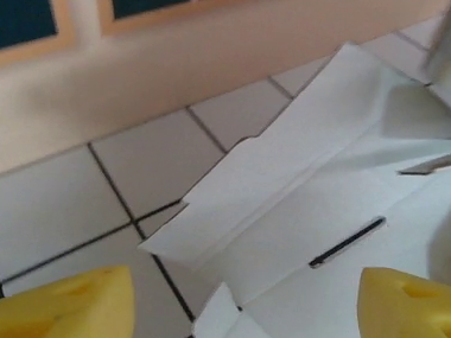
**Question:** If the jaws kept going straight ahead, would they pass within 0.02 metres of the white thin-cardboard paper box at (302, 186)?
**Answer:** No

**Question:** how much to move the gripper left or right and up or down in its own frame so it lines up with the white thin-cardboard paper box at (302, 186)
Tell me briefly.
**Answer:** Move 0.023 metres right and 0.033 metres down.

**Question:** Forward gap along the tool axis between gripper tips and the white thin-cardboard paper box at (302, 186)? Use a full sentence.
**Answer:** The white thin-cardboard paper box at (302, 186) lies ahead of the gripper tips, along the gripper axis, by 0.084 metres.

